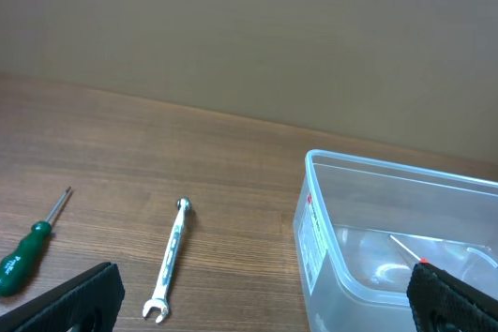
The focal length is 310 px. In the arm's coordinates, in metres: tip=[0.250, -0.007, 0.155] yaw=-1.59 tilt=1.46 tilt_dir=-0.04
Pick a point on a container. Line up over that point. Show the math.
Container: pixel (480, 225)
Spot straight below the gripper: below the picture
Gap right in the picture: about 0.316 m
Gap up in the picture: about 0.235 m
Picture right, in the arm's axes = (cos(yaw), sin(yaw)) = (cos(-1.59), sin(-1.59)) = (-0.019, -1.000)
Picture up, in the arm's axes = (-sin(yaw), cos(yaw)) = (1.000, -0.019)
Move = gap right * picture right + gap up * picture up = 0.316 * (-0.019, -1.000) + 0.235 * (1.000, -0.019) = (0.229, -0.320) m
New position = tip + move = (0.250, -0.007) + (0.229, -0.320) = (0.479, -0.327) m
Distance to move = sqrt(0.229^2 + (-0.320)^2) = 0.393 m
Lined up before the move (within 0.02 m)? 0.393 >= 0.02, so no
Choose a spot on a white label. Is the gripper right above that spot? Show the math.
White label: pixel (314, 248)
Spot straight below the gripper: below the picture
Gap right in the picture: about 0.064 m
Gap up in the picture: about 0.119 m
Picture right, in the arm's axes = (cos(yaw), sin(yaw)) = (cos(-1.59), sin(-1.59)) = (-0.019, -1.000)
Picture up, in the arm's axes = (-sin(yaw), cos(yaw)) = (1.000, -0.019)
Move = gap right * picture right + gap up * picture up = 0.064 * (-0.019, -1.000) + 0.119 * (1.000, -0.019) = (0.118, -0.066) m
New position = tip + move = (0.250, -0.007) + (0.118, -0.066) = (0.368, -0.073) m
Distance to move = sqrt(0.118^2 + (-0.066)^2) = 0.135 m
Lined up (within 0.02 m)? 0.135 >= 0.02, so no
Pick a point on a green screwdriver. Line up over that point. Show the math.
Green screwdriver: pixel (16, 266)
Spot straight below the gripper: below the picture
Gap right in the picture: about -0.169 m
Gap up in the picture: about 0.097 m
Picture right, in the arm's axes = (cos(yaw), sin(yaw)) = (cos(-1.59), sin(-1.59)) = (-0.019, -1.000)
Picture up, in the arm's axes = (-sin(yaw), cos(yaw)) = (1.000, -0.019)
Move = gap right * picture right + gap up * picture up = -0.169 * (-0.019, -1.000) + 0.097 * (1.000, -0.019) = (0.100, 0.167) m
New position = tip + move = (0.250, -0.007) + (0.100, 0.167) = (0.350, 0.160) m
Distance to move = sqrt(0.100^2 + 0.167^2) = 0.195 m
Lined up before the move (within 0.02 m)? 0.195 >= 0.02, so no
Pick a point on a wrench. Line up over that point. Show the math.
Wrench: pixel (158, 301)
Spot straight below the gripper: below the picture
Gap right in the picture: about -0.055 m
Gap up in the picture: about 0.088 m
Picture right, in the arm's axes = (cos(yaw), sin(yaw)) = (cos(-1.59), sin(-1.59)) = (-0.019, -1.000)
Picture up, in the arm's axes = (-sin(yaw), cos(yaw)) = (1.000, -0.019)
Move = gap right * picture right + gap up * picture up = -0.055 * (-0.019, -1.000) + 0.088 * (1.000, -0.019) = (0.089, 0.053) m
New position = tip + move = (0.250, -0.007) + (0.089, 0.053) = (0.339, 0.046) m
Distance to move = sqrt(0.089^2 + 0.053^2) = 0.104 m
Lined up before the move (within 0.02 m)? 0.104 >= 0.02, so no
